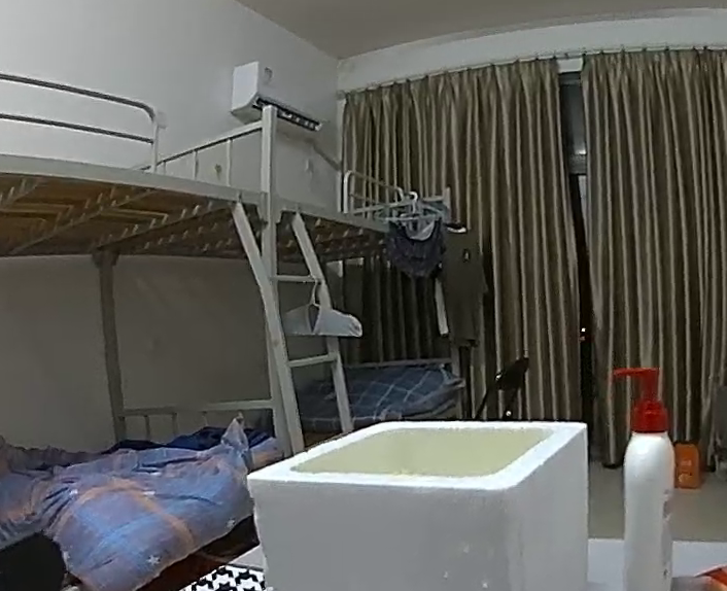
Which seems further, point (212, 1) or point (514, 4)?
point (514, 4)

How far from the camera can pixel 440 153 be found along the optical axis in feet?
13.99

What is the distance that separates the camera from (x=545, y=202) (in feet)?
12.88

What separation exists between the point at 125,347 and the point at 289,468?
106.04 inches

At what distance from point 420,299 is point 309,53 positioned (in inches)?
79.27

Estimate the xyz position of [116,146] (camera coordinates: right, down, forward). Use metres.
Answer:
(-1.225, -0.784, 2.897)

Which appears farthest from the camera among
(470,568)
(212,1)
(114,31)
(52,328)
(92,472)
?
(212,1)

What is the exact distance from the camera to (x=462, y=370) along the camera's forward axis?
13.414 feet

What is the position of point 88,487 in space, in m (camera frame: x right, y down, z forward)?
(-0.734, 0.430, 1.480)

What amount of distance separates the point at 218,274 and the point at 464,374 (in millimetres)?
1724

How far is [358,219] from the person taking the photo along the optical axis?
2968 millimetres

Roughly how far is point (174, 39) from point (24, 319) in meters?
1.74

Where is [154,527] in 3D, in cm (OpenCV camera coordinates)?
(-54.1, 52.7, 144.1)

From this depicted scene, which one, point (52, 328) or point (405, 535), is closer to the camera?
point (405, 535)

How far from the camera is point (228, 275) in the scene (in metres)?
3.55

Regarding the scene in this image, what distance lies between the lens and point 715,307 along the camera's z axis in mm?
3372

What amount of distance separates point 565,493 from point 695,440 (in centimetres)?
360.8

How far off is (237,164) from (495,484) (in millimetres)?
3548

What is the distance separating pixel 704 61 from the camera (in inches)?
136.77

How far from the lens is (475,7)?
3935mm

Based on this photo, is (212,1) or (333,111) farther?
(333,111)

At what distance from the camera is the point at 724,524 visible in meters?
2.34

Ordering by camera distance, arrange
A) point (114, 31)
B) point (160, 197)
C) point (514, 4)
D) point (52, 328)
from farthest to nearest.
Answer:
point (514, 4) → point (114, 31) → point (52, 328) → point (160, 197)
